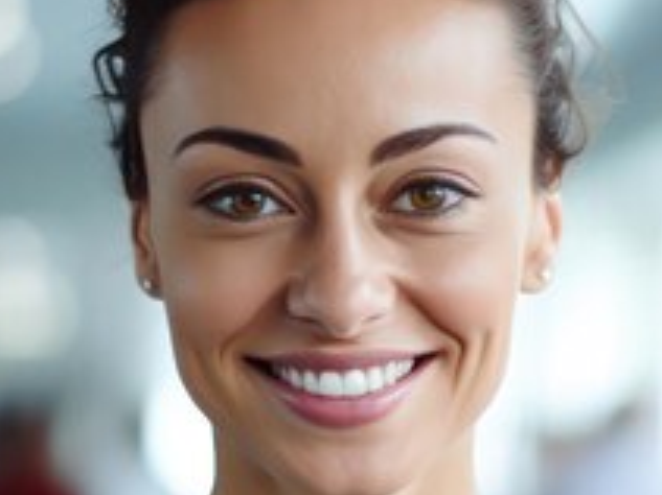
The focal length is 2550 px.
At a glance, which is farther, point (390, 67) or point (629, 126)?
point (629, 126)

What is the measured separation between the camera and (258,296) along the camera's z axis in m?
1.35

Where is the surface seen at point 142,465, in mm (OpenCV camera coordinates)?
(-622, 721, 8422)

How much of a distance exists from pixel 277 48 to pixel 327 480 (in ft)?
0.77

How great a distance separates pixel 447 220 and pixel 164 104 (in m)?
0.17

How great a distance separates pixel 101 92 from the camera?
1.54 m

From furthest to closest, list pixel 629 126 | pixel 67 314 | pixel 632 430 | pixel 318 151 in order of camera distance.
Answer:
1. pixel 67 314
2. pixel 629 126
3. pixel 632 430
4. pixel 318 151

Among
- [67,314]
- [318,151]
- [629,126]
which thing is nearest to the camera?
[318,151]

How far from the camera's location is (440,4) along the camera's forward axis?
1.38m

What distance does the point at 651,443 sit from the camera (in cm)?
654

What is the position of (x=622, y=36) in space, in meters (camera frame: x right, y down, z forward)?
(1.43, -1.04, 12.49)

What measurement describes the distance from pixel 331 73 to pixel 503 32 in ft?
0.39

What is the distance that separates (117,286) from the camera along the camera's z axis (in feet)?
53.5

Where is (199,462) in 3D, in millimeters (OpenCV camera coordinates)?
(-773, 1261, 14939)

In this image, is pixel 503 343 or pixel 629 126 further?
pixel 629 126

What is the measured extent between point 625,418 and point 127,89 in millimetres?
5194

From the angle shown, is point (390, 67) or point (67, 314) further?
point (67, 314)

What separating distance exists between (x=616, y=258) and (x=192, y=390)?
15.4 metres

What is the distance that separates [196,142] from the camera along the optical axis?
4.52 ft

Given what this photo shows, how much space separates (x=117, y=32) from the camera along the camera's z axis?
5.04 ft

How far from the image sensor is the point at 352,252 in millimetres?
1332

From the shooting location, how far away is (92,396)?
54.7ft

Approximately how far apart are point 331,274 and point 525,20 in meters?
0.21
